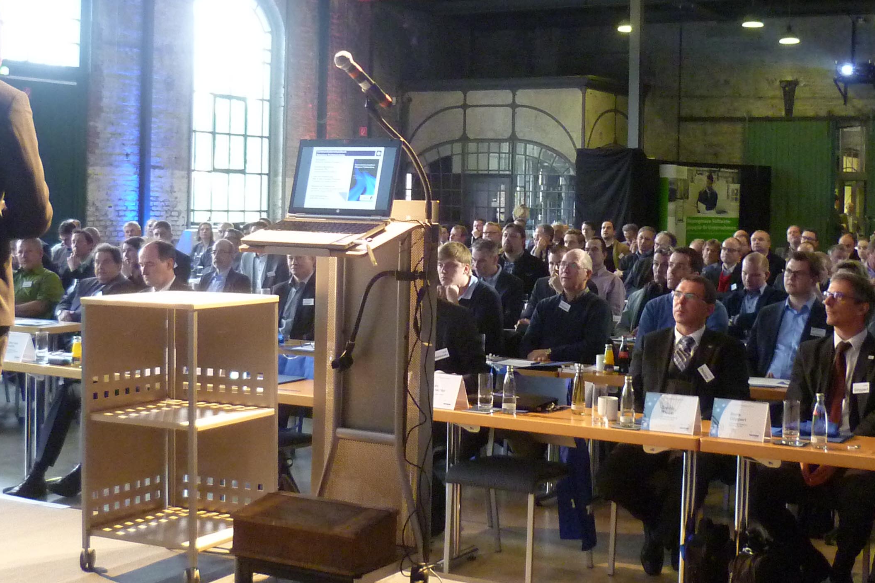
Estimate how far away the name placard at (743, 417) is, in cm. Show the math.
Endpoints: (712, 416), (768, 422)
Physical size ≈ 22.3 cm
Size in pixels = √((768 − 712)² + (422 − 416)²) = 56 px
Focal length ≈ 1340 px
Depth = focal length × physical size ÷ size in pixels = 1340 × 22.3 ÷ 56 = 533.6 cm
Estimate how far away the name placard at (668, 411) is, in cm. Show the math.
Endpoints: (644, 414), (700, 414)
Physical size ≈ 22.2 cm
Size in pixels = 700 − 644 = 56 px
Depth = focal length × physical size ÷ size in pixels = 1340 × 22.2 ÷ 56 = 531.2 cm
